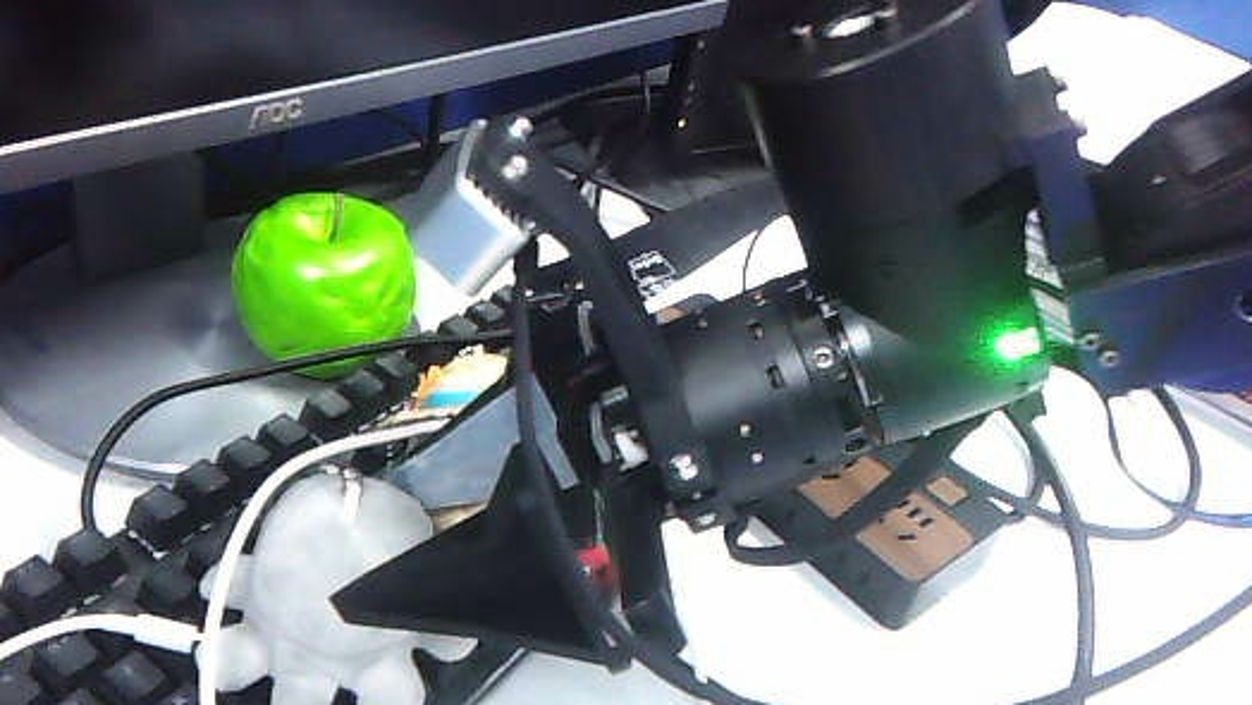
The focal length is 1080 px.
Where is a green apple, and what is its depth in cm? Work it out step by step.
Position in the image: (321, 259)
Edge pixels: (308, 194), (336, 344)
Apparent size = √((336 − 308)² + (344 − 194)²) = 153 px
True size ≈ 7.1 cm
Depth = focal length × true size / apparent size = 1080 × 7.1 / 153 = 50.1 cm
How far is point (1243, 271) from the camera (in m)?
0.24
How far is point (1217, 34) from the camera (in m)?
0.77
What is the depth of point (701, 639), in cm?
43.3
